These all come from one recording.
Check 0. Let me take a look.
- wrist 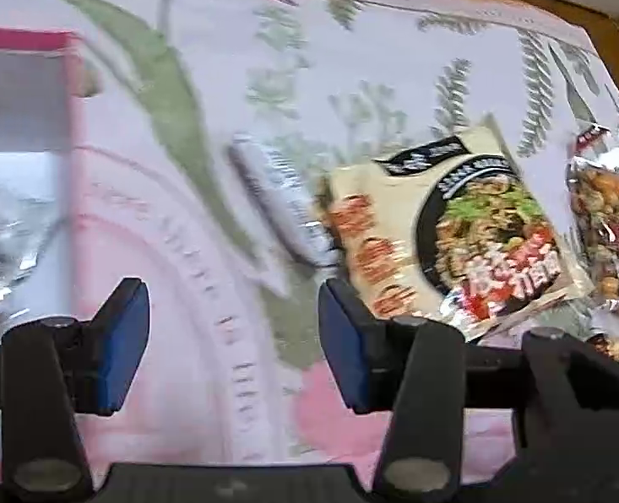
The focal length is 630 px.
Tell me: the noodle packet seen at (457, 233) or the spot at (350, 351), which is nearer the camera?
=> The spot at (350, 351)
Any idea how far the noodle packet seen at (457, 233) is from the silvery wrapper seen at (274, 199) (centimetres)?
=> 12.1 centimetres
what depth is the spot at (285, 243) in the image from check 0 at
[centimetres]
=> 39.2 centimetres
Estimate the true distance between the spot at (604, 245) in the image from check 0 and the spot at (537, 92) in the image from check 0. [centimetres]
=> 16.9 centimetres
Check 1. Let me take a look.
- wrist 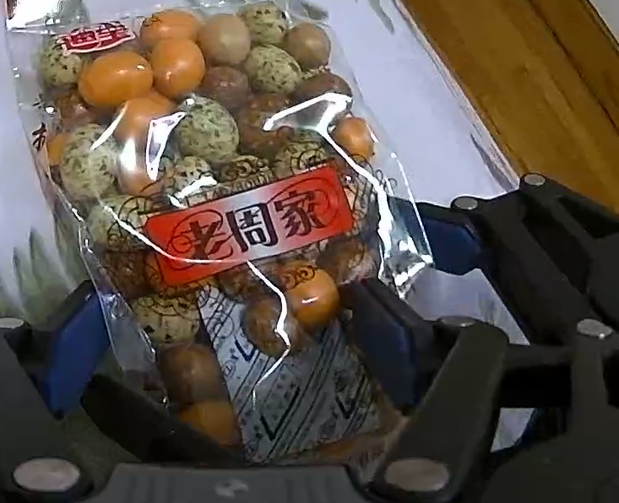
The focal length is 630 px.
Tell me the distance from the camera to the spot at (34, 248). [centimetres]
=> 16.1 centimetres
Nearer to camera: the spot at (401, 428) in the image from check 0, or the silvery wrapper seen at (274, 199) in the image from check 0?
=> The spot at (401, 428) in the image from check 0
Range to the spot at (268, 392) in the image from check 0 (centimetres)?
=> 35.1 centimetres
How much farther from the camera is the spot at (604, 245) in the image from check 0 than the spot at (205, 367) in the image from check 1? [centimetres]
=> 34.0 centimetres
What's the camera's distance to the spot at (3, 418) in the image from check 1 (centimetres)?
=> 7.0 centimetres
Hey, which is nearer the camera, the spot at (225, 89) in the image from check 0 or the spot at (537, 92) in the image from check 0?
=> The spot at (225, 89) in the image from check 0
